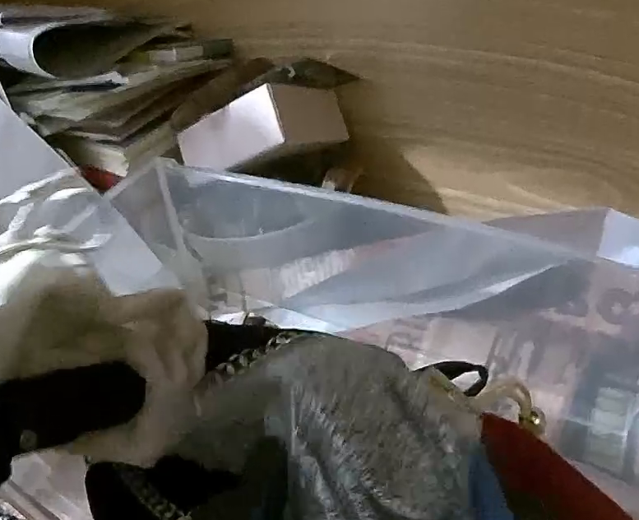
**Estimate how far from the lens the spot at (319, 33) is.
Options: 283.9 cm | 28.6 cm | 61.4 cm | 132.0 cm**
28.6 cm

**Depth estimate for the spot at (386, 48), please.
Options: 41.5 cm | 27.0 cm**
27.0 cm

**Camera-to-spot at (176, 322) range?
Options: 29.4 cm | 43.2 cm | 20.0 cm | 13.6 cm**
13.6 cm

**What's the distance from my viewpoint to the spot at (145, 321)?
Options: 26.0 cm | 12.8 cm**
12.8 cm

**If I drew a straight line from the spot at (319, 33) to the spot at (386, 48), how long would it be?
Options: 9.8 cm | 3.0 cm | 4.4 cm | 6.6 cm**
4.4 cm

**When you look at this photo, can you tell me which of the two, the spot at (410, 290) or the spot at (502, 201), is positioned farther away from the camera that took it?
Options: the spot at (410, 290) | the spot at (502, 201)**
the spot at (502, 201)

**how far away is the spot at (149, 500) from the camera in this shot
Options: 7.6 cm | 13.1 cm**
13.1 cm

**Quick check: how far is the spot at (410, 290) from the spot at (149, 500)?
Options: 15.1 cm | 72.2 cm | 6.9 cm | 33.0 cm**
15.1 cm

